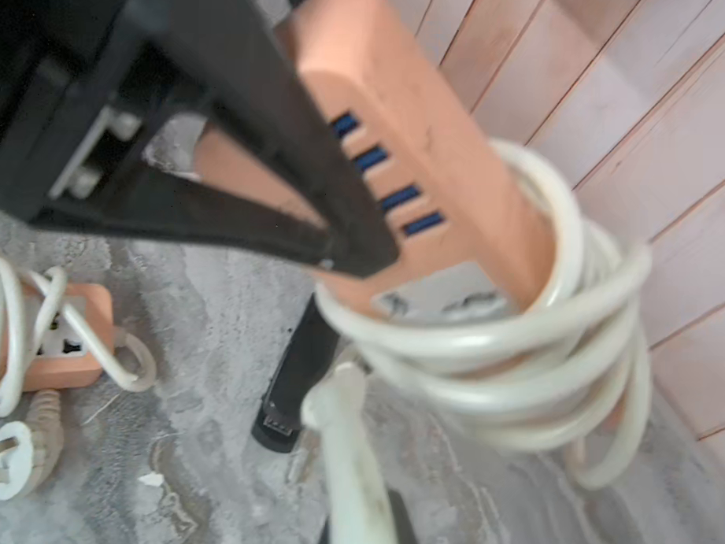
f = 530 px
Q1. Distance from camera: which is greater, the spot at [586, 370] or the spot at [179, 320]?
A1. That would be the spot at [179, 320].

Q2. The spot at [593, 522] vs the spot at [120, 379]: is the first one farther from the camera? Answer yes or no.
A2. yes

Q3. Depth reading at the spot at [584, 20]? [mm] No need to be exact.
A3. About 441 mm from the camera.

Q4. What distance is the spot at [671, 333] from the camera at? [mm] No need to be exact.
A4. About 468 mm.

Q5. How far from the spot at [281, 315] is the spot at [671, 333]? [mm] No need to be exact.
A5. About 343 mm apart.

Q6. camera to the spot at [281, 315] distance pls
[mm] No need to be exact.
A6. Around 387 mm.

